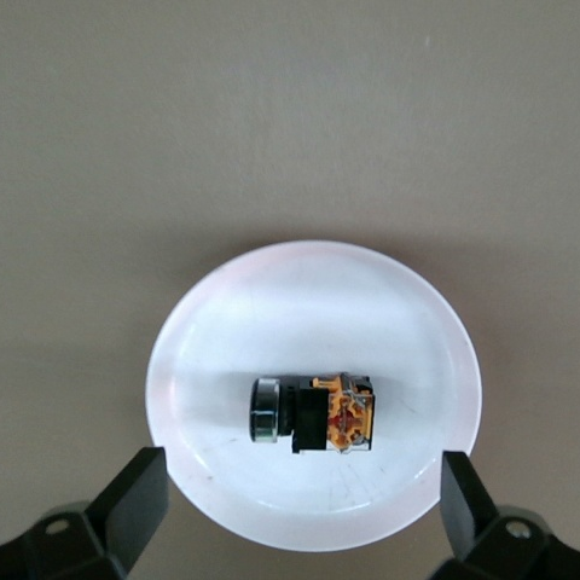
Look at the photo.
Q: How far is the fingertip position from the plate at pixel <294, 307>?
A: 4.4 inches
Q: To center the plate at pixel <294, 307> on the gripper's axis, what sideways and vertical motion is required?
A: 0.5 inches left; 1.6 inches up
